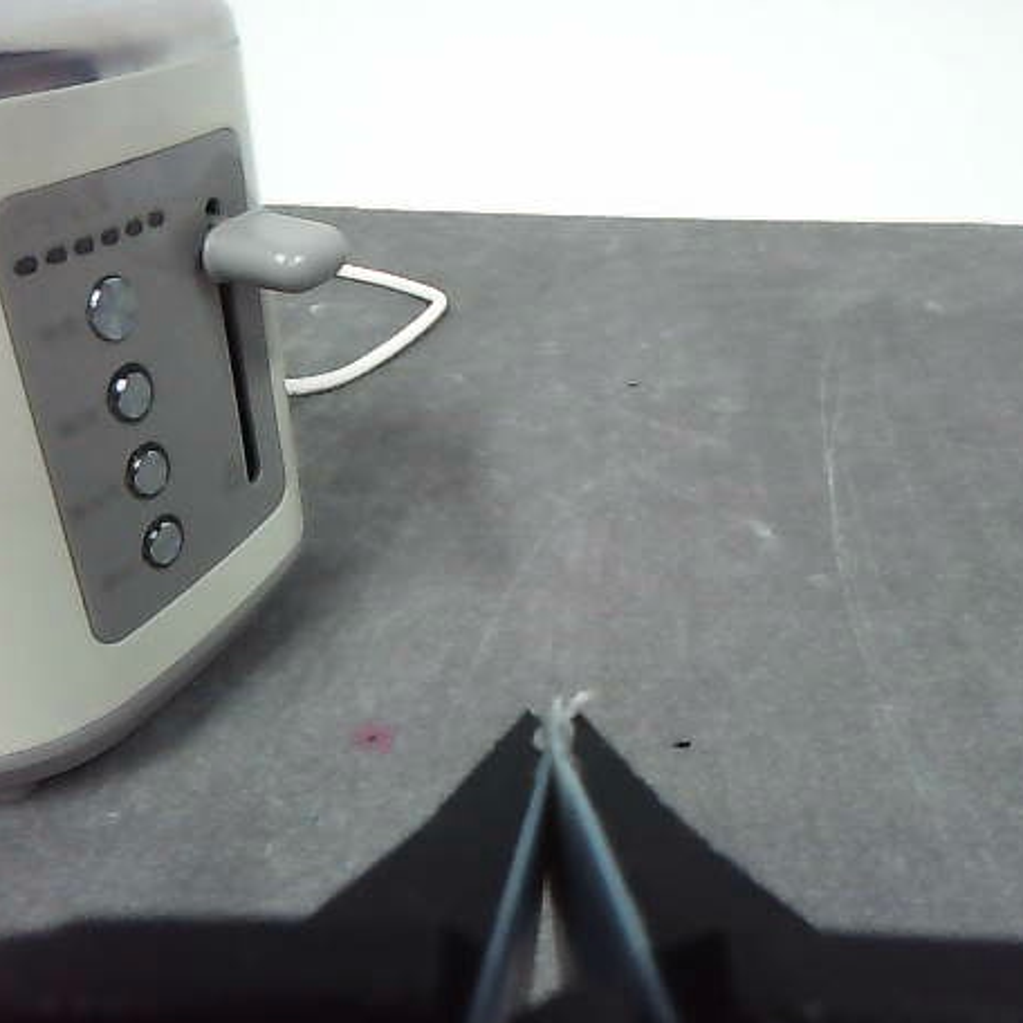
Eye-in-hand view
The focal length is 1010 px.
Taking the toaster as reference, the lever appears on the right side in the photo.
The toaster is the target; the vertical direction the lever needs to travel in the image is down.
